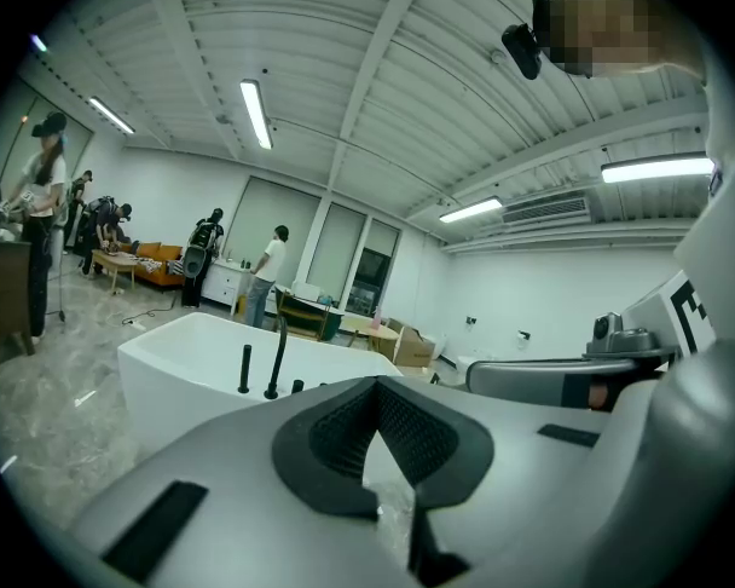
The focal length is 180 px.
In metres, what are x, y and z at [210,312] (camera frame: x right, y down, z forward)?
(-2.375, 0.290, 2.279)

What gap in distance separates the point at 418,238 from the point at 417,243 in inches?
4.82

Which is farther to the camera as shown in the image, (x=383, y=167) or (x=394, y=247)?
(x=394, y=247)

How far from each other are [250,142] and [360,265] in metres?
3.126

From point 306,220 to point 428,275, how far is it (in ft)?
9.676

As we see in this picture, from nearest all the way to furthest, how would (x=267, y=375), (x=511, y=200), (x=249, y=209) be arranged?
(x=267, y=375), (x=511, y=200), (x=249, y=209)

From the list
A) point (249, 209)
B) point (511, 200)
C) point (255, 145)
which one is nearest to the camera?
point (511, 200)

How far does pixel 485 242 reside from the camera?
295.3 centimetres

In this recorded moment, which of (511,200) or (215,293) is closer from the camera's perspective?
(511,200)

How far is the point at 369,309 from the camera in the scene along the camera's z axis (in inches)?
159.07

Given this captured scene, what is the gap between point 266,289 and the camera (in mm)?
2259

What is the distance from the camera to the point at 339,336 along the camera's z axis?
341.0cm

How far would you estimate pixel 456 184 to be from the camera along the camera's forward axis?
7.298ft

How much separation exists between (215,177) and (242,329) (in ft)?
11.763

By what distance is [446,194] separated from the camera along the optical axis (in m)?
2.252

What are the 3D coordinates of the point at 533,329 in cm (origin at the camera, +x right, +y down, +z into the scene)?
(252.6, 55.3, 217.0)

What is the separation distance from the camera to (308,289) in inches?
96.57

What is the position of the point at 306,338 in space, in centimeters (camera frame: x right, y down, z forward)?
(-84.6, 61.4, 242.7)

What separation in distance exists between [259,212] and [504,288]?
15.736 ft

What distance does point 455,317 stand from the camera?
373.1 cm

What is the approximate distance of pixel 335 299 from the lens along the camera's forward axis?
3.726 metres

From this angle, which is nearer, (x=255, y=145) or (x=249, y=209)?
(x=255, y=145)

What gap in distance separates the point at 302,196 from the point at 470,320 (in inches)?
163.61
